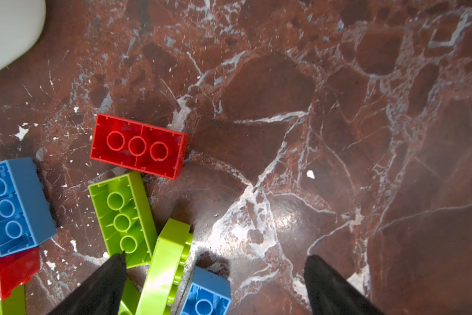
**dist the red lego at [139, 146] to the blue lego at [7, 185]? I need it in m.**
roughly 0.104 m

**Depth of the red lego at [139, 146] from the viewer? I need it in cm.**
14.7 cm.

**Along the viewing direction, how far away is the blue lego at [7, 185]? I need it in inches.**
I'd say 5.8 in.

